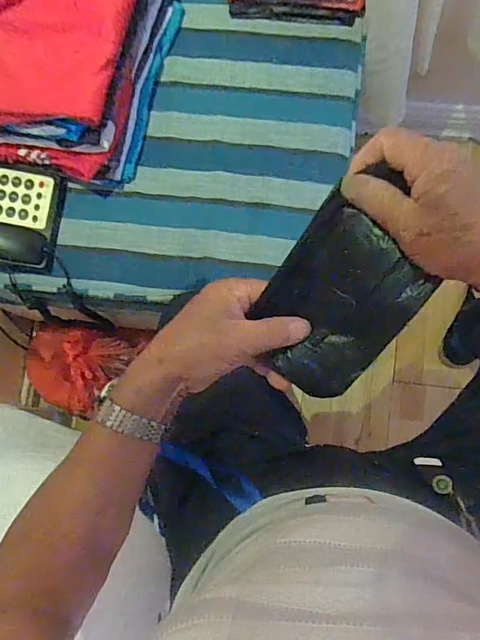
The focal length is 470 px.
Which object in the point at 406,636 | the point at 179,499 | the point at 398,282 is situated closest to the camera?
the point at 406,636

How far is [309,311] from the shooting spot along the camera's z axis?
396 mm

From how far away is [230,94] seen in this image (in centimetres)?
78.9

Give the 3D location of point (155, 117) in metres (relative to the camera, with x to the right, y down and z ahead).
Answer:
(-0.126, -0.303, 0.779)

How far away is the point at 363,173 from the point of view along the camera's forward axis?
353 millimetres

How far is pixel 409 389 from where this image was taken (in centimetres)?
101.1

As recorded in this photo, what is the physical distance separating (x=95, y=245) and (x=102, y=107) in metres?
0.190

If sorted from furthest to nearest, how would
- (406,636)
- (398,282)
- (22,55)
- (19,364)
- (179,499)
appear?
(19,364)
(22,55)
(179,499)
(398,282)
(406,636)

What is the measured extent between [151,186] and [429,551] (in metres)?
0.642

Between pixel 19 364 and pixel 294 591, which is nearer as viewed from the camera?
pixel 294 591

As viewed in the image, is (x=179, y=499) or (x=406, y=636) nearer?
(x=406, y=636)

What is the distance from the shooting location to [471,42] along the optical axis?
884 mm

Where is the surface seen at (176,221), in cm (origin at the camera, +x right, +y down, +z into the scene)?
(-9.5, -14.6, 76.7)

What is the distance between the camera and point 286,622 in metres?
0.237

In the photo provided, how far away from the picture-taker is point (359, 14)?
2.505 feet

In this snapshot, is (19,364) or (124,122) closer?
(124,122)

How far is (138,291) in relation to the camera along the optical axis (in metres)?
0.735

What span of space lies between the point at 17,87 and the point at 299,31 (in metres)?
0.431

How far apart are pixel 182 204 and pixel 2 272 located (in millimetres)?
290

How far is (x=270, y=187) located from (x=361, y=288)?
1.326 ft

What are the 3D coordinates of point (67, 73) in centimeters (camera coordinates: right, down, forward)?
(-21.0, -29.9, 64.3)

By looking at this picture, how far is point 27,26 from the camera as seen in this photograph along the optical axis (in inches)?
27.23

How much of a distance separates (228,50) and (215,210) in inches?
10.32
